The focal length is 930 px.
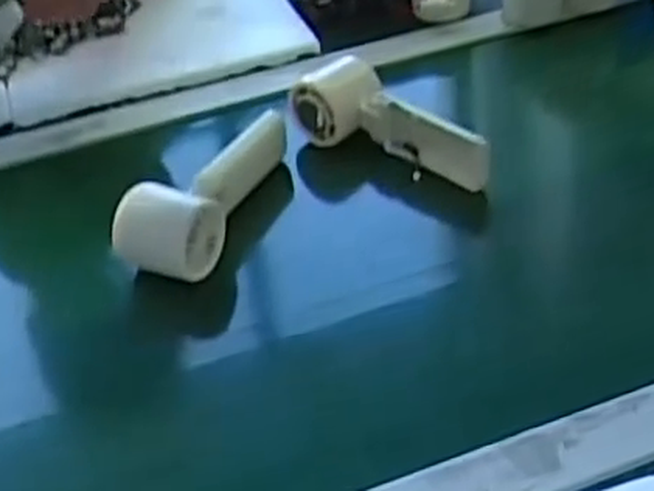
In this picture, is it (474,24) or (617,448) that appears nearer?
(617,448)

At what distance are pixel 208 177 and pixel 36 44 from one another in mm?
310

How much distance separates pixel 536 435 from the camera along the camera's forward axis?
19.32 inches

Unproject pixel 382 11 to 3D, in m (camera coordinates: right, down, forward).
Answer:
(0.054, -0.226, 0.898)

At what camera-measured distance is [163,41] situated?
849 mm

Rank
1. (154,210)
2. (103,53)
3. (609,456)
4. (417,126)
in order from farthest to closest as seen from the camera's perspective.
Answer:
(103,53) > (417,126) > (154,210) > (609,456)

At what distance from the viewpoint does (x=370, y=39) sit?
0.89 m

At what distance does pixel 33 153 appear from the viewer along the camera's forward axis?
2.512ft

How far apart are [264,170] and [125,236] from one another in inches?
5.41

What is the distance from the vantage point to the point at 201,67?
81.3 centimetres

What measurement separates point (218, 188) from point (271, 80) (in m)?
0.21

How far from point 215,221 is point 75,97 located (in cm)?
26.1

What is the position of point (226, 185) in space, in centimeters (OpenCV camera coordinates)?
(-7.1, -4.2, 65.1)

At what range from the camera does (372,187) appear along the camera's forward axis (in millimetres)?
746

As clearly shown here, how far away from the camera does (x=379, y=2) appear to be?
2.948ft

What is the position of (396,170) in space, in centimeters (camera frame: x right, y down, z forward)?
(5.5, -5.9, 72.7)

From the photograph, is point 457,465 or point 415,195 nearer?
point 457,465

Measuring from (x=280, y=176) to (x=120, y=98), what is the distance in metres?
0.17

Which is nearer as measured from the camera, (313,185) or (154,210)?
(154,210)

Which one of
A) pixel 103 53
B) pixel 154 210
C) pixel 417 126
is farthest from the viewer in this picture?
pixel 103 53

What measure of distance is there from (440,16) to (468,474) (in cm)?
50.6

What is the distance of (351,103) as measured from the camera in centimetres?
69.5

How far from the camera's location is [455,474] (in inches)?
18.71
